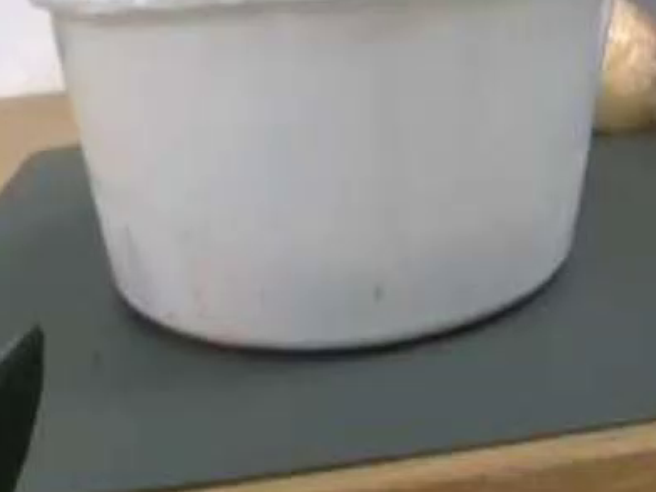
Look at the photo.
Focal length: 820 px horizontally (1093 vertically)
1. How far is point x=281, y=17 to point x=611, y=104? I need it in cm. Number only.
30.1
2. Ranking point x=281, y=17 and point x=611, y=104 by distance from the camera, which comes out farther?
point x=611, y=104
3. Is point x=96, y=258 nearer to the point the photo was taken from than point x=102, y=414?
Nope.
